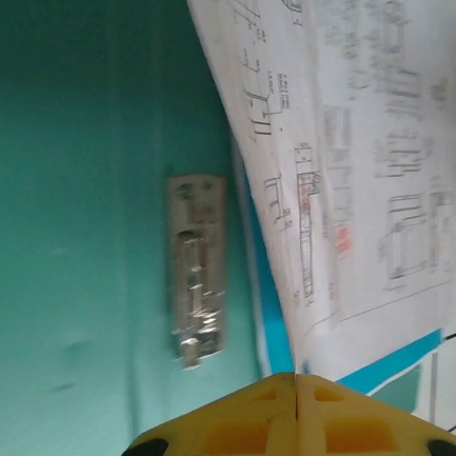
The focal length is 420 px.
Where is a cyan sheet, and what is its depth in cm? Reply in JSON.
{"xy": [394, 364], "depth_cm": 34.3}
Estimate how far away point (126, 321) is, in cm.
20.2
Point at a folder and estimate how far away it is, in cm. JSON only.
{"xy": [273, 331], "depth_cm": 26.0}
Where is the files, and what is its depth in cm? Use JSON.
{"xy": [373, 146], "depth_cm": 30.4}
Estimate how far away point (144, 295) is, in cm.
20.7
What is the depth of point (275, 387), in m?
0.083
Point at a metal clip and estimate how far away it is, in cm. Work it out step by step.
Location: (196, 268)
Edges: (196, 174), (196, 365)
Apparent size = 365 - 174 = 191 px
True size ~ 10.4 cm
Distance from the camera = focal length * true size / apparent size = 420 * 10.4 / 191 = 22.9 cm
